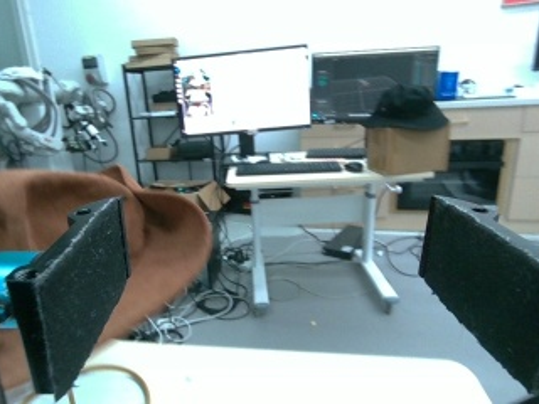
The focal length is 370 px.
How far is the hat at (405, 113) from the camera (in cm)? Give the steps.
Physical span ≈ 16.4 cm
Edges: (404, 129), (407, 87)
Apparent span = √((407 − 404)² + (129 − 87)²) = 42 px
Distance from the camera = focal length × physical span / apparent span = 370 × 16.4 / 42 = 144.5 cm
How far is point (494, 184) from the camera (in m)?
2.404
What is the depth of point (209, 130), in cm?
177.9
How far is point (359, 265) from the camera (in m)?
2.166
